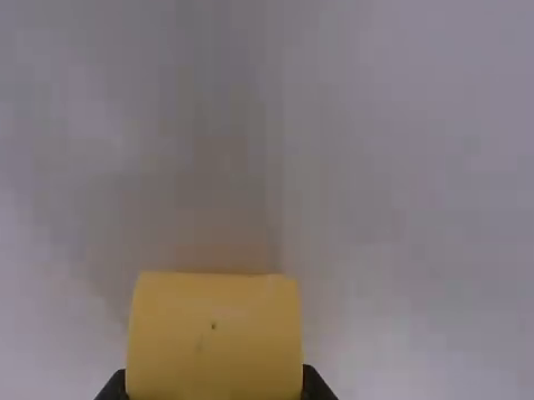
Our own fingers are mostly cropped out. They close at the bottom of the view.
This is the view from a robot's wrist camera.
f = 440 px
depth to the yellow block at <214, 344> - 8 cm
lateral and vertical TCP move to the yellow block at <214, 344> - left: 0 cm, then up: 2 cm
